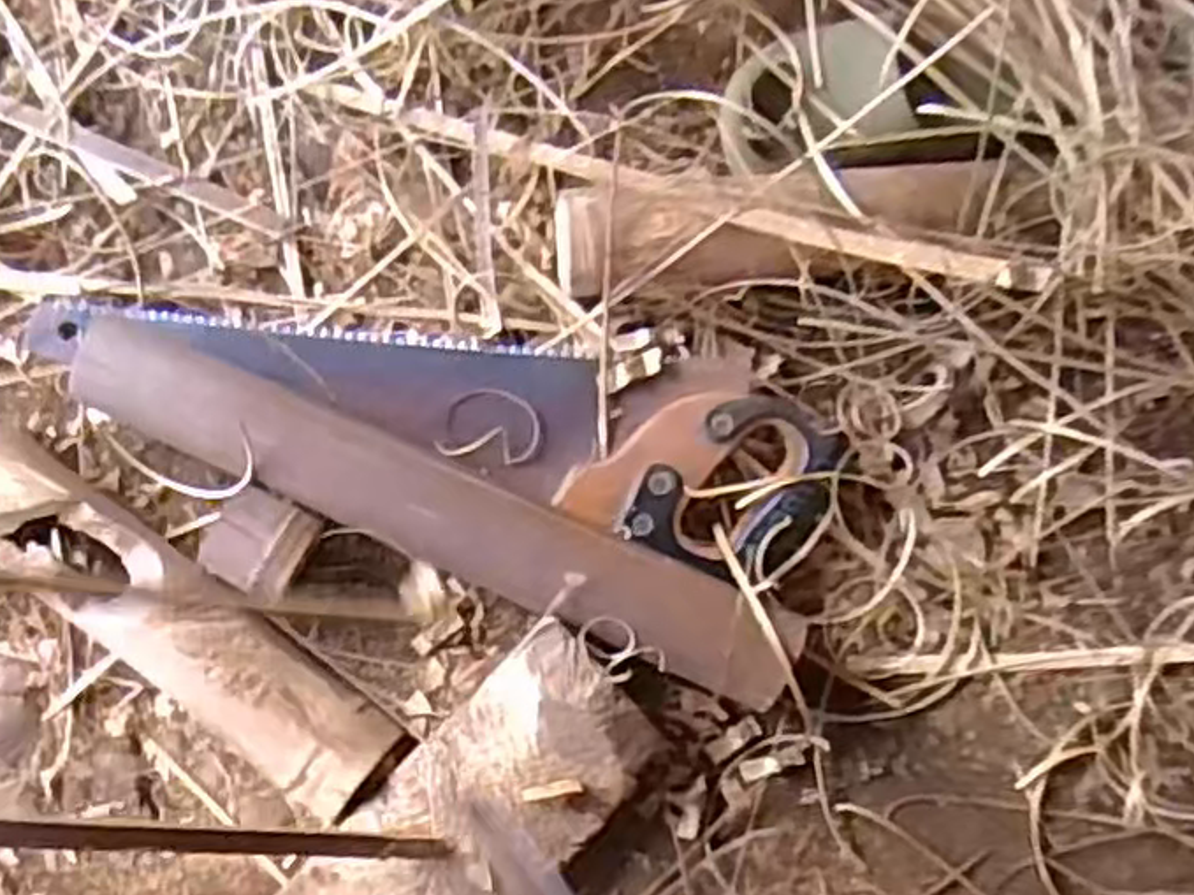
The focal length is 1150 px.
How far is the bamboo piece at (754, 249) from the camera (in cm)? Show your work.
Endpoints: (558, 280), (1045, 270)
Real size ≈ 29.2 cm
Size in the image = √((1045 - 558)² + (280 - 270)²) = 487 px
Depth = focal length × real size / size in the image = 1150 × 29.2 / 487 = 69.0 cm
